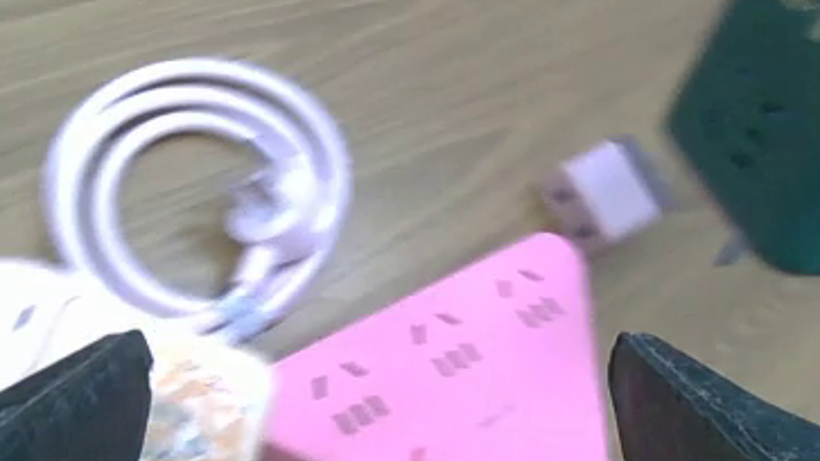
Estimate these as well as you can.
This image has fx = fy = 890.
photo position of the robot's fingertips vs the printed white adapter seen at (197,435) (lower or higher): higher
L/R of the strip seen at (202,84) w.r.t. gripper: left
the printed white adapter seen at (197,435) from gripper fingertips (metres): 0.077
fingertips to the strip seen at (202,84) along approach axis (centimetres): 17.9
